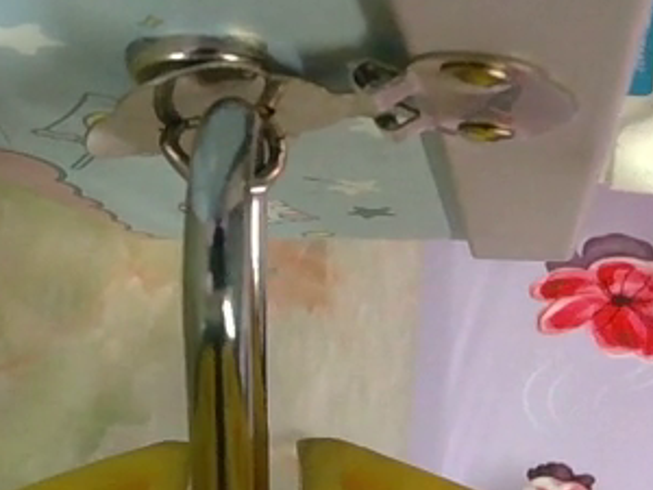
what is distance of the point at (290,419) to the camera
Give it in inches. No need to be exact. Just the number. 11
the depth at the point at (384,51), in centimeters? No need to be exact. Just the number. 6
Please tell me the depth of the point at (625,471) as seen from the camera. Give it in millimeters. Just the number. 612
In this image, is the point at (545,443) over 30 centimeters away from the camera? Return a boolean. true
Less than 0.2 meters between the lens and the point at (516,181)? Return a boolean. true
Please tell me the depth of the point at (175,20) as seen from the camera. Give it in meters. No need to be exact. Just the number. 0.06
